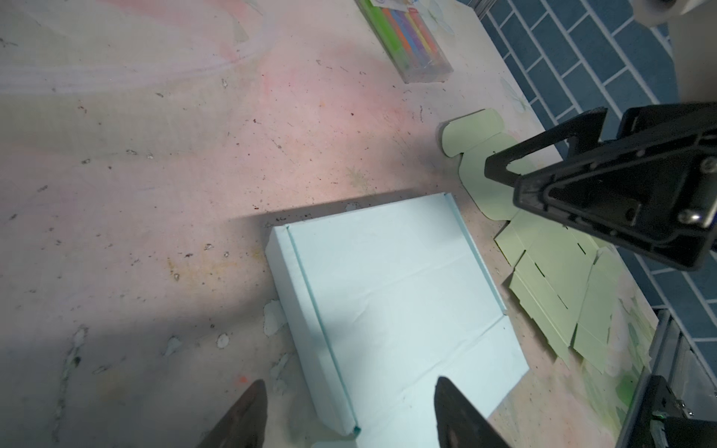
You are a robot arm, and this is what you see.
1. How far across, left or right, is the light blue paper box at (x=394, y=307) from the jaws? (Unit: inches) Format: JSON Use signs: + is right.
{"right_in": 1.1}
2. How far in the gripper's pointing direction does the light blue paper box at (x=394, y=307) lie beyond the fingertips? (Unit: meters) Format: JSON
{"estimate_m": 0.057}
